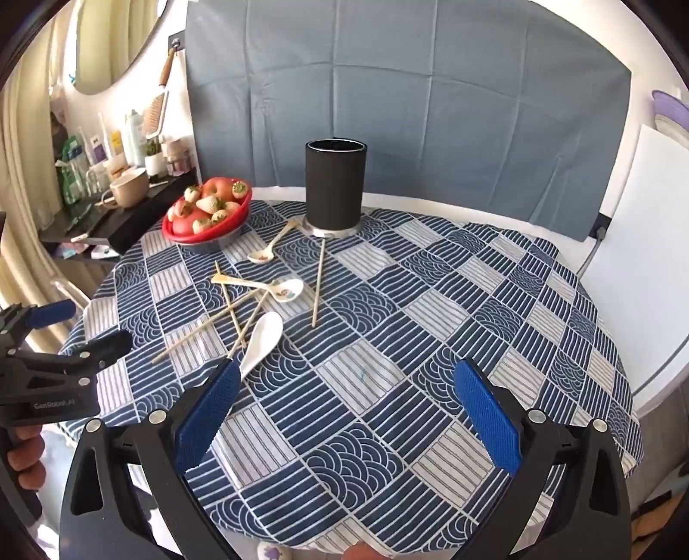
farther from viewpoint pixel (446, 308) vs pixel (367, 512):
pixel (446, 308)
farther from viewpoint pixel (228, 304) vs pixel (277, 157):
pixel (277, 157)
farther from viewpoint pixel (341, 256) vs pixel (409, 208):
pixel (409, 208)
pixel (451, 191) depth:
0.582 m
